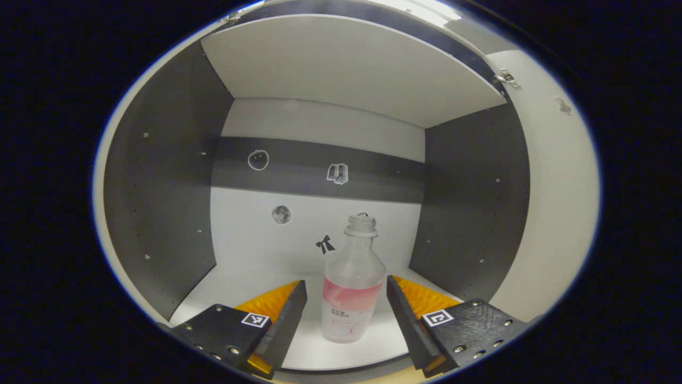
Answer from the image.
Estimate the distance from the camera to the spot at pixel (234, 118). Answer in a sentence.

It's 9.0in away.

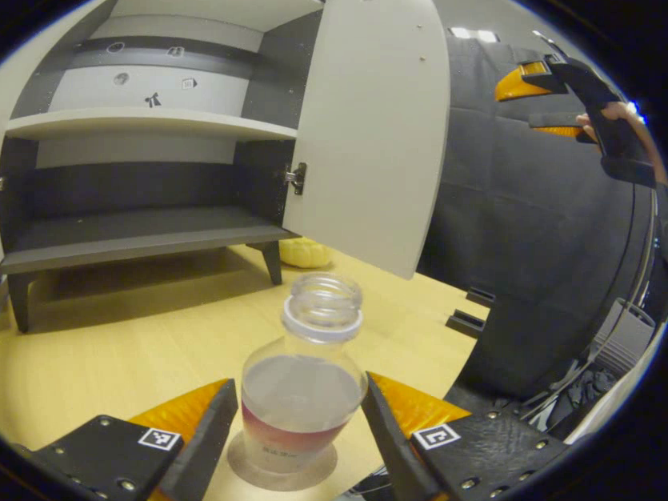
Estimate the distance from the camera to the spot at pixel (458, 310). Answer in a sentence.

It's 19.4in away.

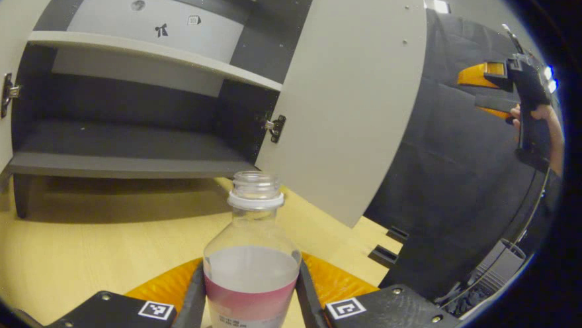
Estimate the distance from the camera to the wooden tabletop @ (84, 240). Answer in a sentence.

It's 7.3in away.

